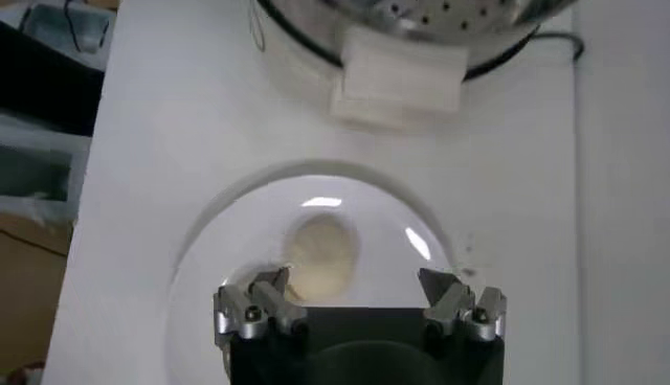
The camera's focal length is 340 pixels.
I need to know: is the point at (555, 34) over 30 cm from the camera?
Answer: Yes.
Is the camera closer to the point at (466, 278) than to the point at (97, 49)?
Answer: Yes.
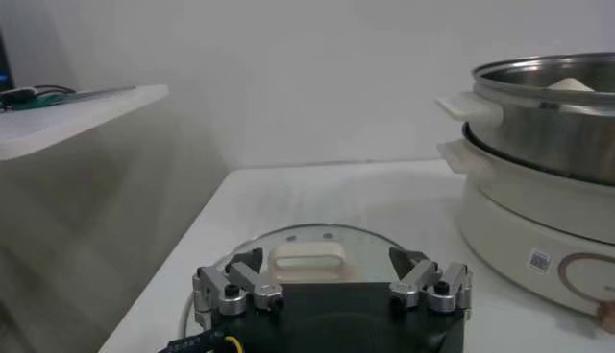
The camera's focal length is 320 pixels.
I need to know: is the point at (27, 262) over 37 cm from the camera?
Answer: Yes.
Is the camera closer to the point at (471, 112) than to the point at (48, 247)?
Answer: Yes.
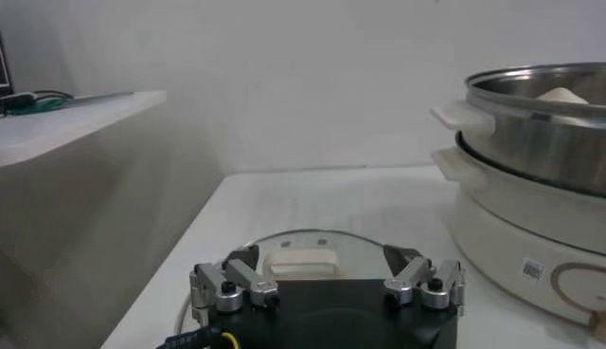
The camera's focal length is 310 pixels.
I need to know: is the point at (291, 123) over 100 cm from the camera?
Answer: No.
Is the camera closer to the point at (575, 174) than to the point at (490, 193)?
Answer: Yes.
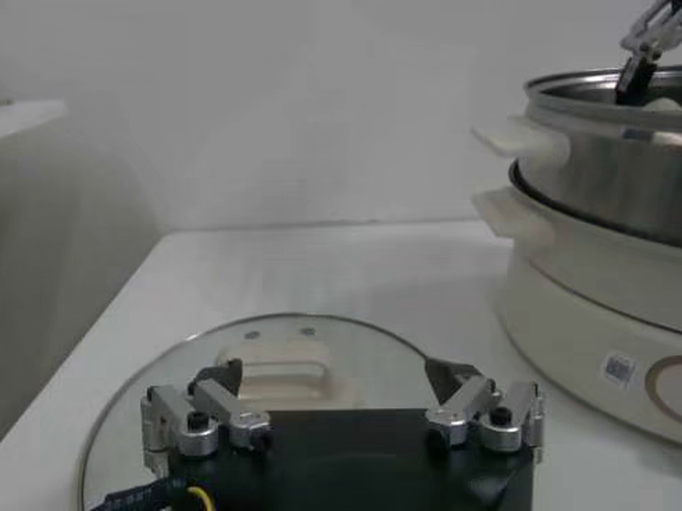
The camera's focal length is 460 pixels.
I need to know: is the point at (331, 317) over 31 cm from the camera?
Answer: Yes.
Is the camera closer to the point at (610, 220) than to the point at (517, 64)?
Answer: Yes.
